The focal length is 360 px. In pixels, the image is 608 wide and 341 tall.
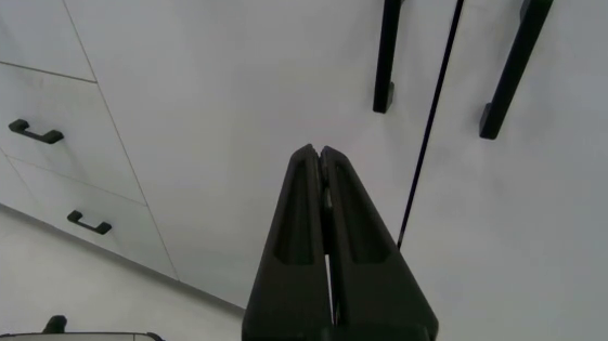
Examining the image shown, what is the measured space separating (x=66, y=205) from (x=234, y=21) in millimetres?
615

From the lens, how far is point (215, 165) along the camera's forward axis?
44.8 cm

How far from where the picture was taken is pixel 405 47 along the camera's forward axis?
0.263m

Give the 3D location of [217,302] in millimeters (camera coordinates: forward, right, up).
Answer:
(766, -188, -288)

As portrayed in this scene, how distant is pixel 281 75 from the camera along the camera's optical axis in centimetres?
33.4

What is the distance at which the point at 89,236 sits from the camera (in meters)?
0.760

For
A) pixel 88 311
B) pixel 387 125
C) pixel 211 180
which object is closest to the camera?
pixel 387 125

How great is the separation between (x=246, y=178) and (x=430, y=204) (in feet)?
0.718

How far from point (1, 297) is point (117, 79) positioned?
0.723 m

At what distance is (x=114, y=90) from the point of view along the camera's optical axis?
43.0 centimetres

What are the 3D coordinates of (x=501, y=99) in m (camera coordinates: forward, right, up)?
(0.232, 0.129, 0.047)

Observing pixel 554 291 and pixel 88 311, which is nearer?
pixel 554 291

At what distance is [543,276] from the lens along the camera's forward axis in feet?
1.126

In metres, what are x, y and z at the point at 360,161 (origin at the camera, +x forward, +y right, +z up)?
(0.350, 0.055, 0.008)

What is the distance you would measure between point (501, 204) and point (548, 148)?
0.212 feet

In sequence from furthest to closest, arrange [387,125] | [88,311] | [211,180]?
[88,311], [211,180], [387,125]

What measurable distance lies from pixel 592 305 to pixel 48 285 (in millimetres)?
998

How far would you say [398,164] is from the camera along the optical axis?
33.1 cm

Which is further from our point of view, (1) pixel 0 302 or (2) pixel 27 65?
(1) pixel 0 302

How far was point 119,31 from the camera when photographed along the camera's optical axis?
36.9 cm

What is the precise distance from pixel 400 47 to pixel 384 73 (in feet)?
0.088

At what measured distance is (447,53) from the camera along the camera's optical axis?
0.255 meters

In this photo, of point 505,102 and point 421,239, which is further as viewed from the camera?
point 421,239
